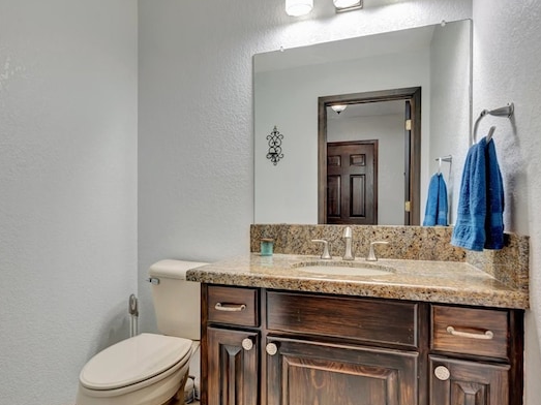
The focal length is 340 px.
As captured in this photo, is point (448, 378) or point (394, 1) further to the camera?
point (394, 1)

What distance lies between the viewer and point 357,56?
5.57ft

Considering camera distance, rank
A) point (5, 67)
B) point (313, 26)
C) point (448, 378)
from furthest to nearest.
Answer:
1. point (313, 26)
2. point (5, 67)
3. point (448, 378)

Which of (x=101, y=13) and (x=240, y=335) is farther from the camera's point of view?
(x=101, y=13)

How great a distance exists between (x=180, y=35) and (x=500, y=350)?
219 centimetres

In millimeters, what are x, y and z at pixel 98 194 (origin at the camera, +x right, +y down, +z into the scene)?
(-967, -42, 1931)

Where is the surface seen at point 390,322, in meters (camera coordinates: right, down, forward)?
(0.38, 0.39, 1.07)

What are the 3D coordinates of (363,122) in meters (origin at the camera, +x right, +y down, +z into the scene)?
(0.45, -0.39, 1.67)

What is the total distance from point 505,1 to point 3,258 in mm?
2157

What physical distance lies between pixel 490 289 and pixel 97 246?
74.0 inches

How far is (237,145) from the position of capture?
1.93m

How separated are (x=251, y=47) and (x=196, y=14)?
0.45 meters

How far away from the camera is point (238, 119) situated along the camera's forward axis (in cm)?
193

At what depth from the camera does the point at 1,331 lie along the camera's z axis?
4.78 ft

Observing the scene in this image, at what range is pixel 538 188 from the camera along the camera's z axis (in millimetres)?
915

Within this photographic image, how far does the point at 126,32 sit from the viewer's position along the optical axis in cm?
213

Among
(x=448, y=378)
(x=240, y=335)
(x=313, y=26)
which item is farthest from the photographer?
(x=313, y=26)

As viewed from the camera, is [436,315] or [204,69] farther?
[204,69]

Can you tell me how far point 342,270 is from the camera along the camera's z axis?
1.51m

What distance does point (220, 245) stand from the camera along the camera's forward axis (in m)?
1.96

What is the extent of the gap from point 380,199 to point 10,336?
178 centimetres

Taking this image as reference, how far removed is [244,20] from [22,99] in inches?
46.5

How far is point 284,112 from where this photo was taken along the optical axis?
182 cm
